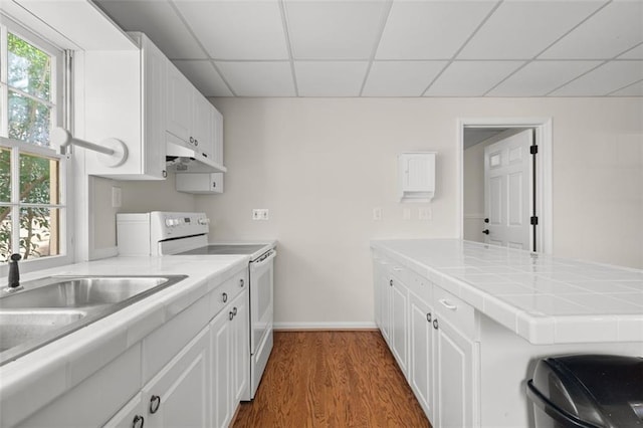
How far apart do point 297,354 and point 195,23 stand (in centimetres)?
236

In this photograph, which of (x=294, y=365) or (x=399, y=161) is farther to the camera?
(x=399, y=161)

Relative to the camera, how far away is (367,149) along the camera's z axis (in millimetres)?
2865

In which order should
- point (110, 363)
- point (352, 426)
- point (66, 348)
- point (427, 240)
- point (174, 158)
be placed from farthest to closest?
1. point (427, 240)
2. point (174, 158)
3. point (352, 426)
4. point (110, 363)
5. point (66, 348)

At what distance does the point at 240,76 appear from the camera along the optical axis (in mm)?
2418

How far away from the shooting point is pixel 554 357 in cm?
94

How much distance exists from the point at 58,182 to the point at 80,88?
1.63 ft

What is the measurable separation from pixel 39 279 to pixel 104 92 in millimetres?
981

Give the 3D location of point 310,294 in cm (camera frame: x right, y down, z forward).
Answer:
(-10, 77, 285)

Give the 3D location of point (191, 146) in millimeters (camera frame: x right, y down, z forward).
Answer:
(-926, -483, 2139)

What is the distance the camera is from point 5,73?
1242 mm

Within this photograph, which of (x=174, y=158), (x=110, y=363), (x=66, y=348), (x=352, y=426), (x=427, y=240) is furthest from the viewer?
(x=427, y=240)

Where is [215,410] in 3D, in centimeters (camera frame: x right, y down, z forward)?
(-43, 80, 123)

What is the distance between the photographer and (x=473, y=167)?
4.51 metres

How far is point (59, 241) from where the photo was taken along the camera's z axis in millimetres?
1485

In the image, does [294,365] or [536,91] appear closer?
[294,365]

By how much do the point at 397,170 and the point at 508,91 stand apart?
122cm

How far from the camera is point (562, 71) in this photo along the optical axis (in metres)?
2.38

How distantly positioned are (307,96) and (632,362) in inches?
106

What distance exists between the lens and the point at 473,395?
3.29 feet

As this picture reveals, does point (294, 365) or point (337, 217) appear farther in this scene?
point (337, 217)

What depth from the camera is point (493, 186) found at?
3557 mm

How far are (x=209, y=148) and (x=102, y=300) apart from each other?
5.26 feet
